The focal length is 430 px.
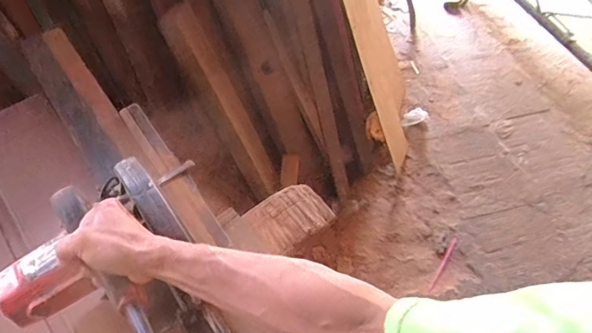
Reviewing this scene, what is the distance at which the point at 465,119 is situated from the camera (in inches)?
69.09

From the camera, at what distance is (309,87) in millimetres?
1361

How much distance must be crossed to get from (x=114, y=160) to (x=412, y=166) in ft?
3.911

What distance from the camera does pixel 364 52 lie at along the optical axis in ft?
4.435

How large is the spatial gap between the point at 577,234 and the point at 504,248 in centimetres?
27.4

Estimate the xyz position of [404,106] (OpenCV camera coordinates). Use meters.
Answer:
(0.437, -0.242, 1.734)

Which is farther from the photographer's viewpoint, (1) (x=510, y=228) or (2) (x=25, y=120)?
(1) (x=510, y=228)

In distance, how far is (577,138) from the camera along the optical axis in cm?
169.0

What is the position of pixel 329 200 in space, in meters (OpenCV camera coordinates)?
(0.120, 0.120, 1.518)

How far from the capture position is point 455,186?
5.294 ft

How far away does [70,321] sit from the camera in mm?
615

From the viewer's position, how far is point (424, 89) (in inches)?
72.94

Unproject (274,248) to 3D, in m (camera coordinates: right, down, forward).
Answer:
(-0.038, 0.143, 0.749)

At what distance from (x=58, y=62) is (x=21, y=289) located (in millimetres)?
506

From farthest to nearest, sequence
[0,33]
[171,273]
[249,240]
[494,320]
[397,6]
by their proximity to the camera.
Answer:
[397,6] → [0,33] → [249,240] → [171,273] → [494,320]

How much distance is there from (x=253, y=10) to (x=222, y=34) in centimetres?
14.8

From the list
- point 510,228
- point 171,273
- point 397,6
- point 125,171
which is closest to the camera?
point 171,273

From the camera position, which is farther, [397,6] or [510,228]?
[397,6]

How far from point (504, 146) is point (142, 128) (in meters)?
1.453

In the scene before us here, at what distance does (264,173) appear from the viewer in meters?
1.361

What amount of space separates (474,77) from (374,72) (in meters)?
0.678

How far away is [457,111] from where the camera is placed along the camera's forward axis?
5.851 feet
